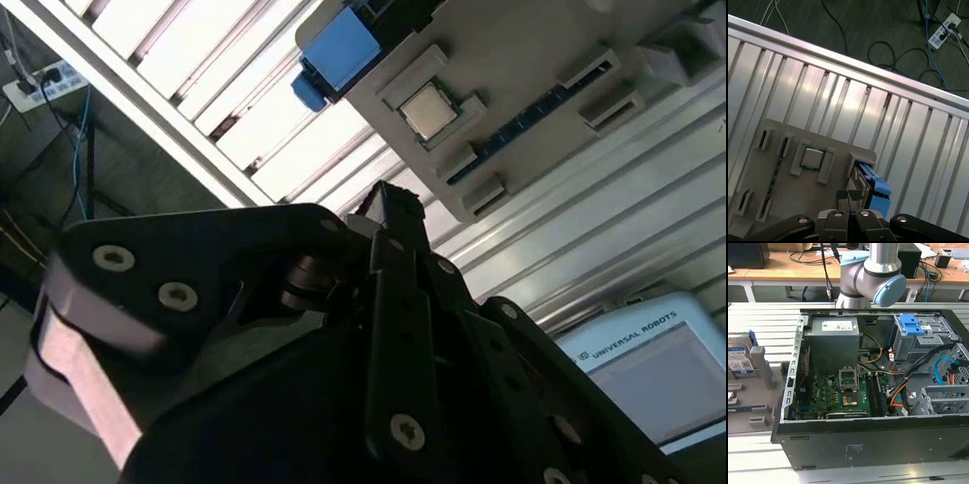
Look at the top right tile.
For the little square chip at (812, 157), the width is 31mm.
